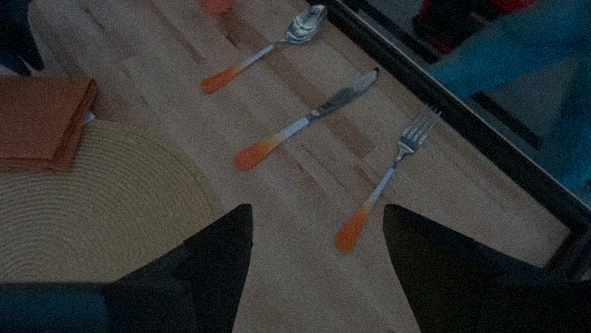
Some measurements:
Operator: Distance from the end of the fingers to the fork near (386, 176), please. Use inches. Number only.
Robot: 10.1
